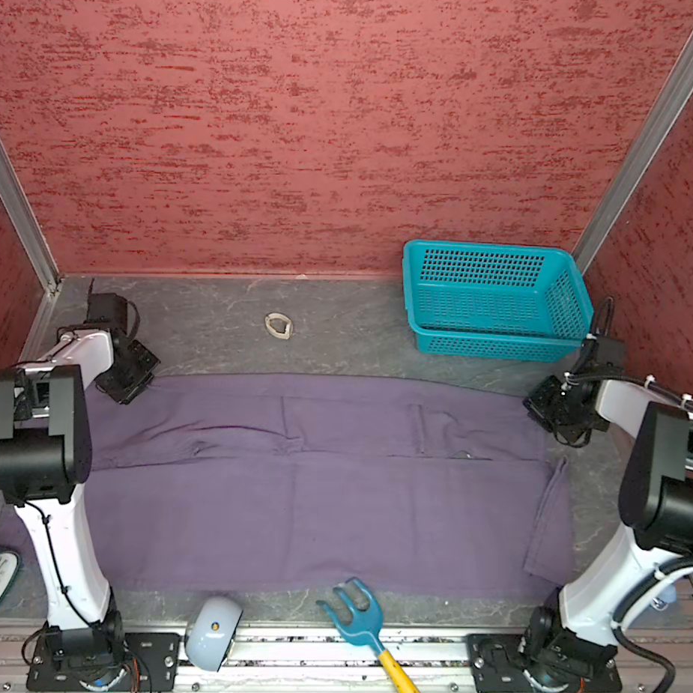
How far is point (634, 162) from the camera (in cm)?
101.5
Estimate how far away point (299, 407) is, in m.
1.02
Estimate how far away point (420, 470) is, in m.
0.95
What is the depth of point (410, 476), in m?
0.94
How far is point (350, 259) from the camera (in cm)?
123.6
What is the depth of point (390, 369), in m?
1.09
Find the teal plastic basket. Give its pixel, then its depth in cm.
(465, 299), 120.5 cm
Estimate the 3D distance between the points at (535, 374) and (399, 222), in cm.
41.3
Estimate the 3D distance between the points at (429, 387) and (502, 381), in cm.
14.9
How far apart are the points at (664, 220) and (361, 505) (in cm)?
74.4
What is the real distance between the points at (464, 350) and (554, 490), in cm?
35.7
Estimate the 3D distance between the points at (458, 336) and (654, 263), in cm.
37.5
